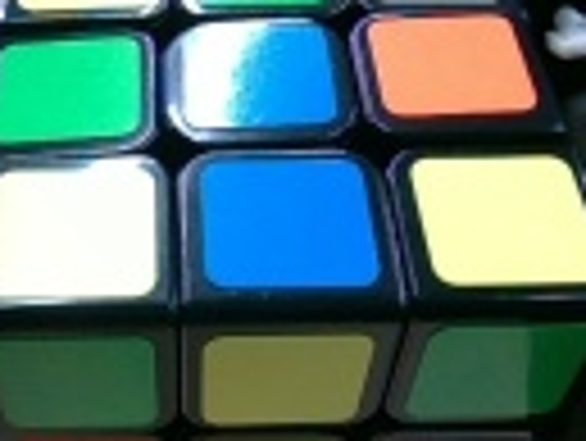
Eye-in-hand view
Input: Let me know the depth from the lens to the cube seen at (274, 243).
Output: 8.7 centimetres.
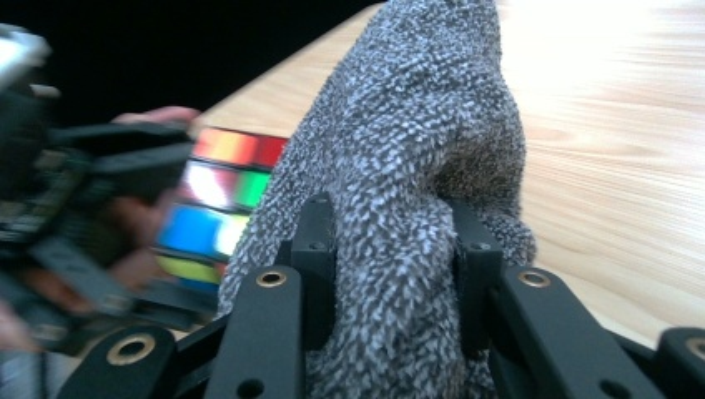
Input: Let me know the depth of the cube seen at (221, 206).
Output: 11.9 centimetres.
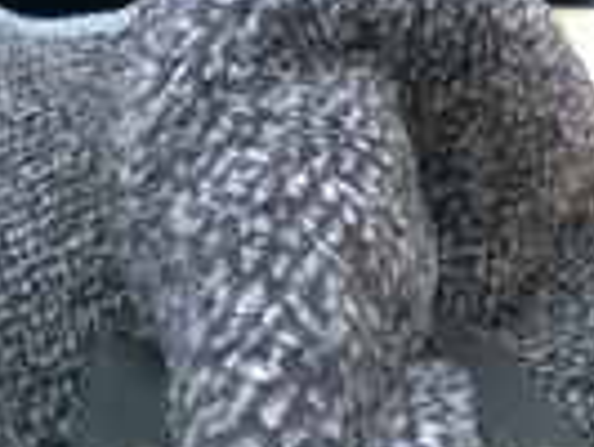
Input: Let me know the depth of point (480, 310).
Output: 10.7 centimetres.
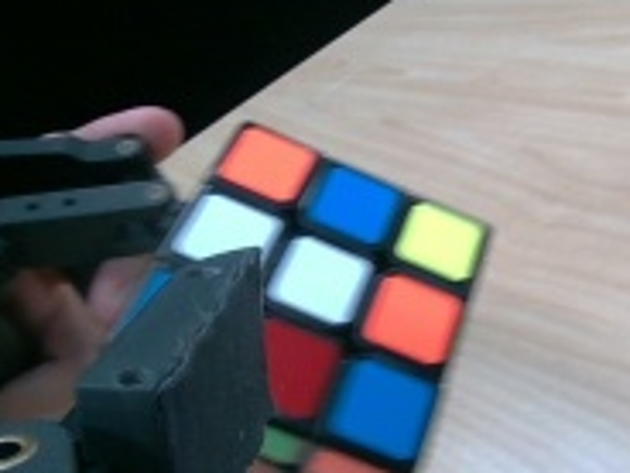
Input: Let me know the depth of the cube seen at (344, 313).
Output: 16.5 centimetres.
